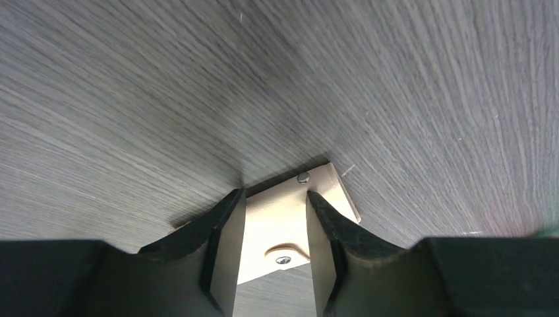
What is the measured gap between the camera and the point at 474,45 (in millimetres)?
116

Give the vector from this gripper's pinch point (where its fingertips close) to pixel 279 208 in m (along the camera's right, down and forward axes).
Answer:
(0.003, 0.008, 0.007)

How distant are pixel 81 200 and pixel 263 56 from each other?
0.117 metres

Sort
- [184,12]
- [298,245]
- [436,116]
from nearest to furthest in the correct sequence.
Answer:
[184,12] < [436,116] < [298,245]

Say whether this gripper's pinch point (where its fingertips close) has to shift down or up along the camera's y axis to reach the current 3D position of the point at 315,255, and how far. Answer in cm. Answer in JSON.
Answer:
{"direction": "down", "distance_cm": 1.7}

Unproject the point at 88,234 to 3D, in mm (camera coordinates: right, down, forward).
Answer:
(-111, 43, 164)

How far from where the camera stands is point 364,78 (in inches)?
4.64

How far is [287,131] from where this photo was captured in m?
0.131

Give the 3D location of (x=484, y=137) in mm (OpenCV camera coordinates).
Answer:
(118, -13, 162)

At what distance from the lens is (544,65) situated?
0.131 metres

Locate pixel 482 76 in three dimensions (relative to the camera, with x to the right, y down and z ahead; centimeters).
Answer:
(9.3, -3.8, 12.9)

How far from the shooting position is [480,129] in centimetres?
15.6

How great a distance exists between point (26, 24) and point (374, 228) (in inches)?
8.85

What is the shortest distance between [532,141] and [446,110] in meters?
0.082

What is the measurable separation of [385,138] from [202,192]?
10.1 centimetres

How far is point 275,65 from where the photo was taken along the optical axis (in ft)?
0.348

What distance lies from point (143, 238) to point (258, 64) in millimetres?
137

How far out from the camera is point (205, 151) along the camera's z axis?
0.431ft

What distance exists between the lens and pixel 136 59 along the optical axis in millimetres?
95

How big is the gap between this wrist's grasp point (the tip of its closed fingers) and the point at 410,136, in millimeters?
78

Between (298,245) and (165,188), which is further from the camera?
(298,245)

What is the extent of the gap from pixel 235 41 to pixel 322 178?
8.1 cm

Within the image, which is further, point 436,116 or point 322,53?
point 436,116

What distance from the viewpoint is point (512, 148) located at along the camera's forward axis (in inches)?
6.89

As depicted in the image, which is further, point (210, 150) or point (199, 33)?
point (210, 150)

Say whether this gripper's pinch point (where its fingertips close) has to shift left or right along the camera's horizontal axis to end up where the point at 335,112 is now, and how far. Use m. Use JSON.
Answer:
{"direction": "right", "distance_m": 0.028}

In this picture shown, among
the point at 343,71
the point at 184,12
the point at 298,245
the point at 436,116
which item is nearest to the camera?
the point at 184,12
